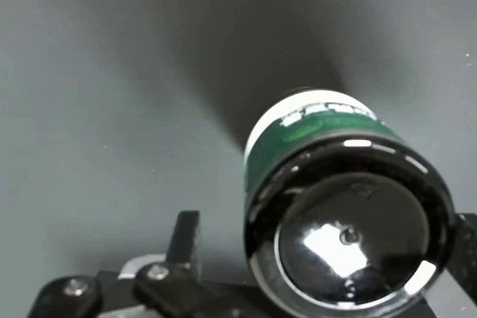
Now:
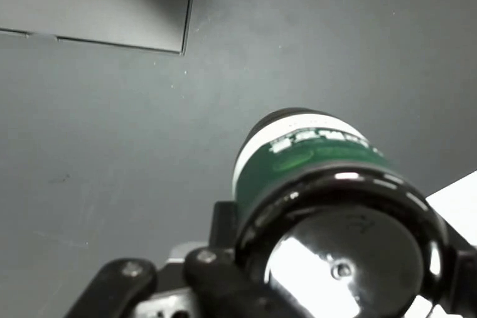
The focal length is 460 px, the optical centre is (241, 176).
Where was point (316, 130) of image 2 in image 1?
moved
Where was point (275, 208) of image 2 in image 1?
moved
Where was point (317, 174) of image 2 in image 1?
moved
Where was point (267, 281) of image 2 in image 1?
moved
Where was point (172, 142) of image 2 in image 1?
out of view
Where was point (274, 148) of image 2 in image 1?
moved
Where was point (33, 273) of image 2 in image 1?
out of view
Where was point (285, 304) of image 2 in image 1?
on the gripper
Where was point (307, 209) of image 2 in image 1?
moved
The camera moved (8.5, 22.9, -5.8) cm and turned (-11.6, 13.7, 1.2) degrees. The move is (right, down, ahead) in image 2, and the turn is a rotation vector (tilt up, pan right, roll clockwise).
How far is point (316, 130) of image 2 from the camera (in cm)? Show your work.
Same point in image 1: it moved, so can't triangulate
Estimated depth: about 16.2 cm
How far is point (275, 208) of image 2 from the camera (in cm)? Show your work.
Same point in image 1: it moved, so can't triangulate
Estimated depth: about 12.6 cm
